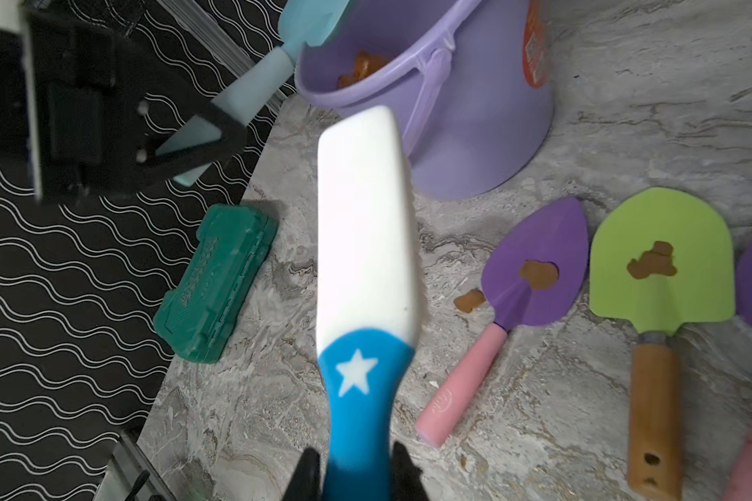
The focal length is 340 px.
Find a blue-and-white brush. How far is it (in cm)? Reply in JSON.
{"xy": [361, 226], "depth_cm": 11.5}
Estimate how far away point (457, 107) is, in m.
0.26
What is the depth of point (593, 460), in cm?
22.5
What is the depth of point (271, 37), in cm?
69.6
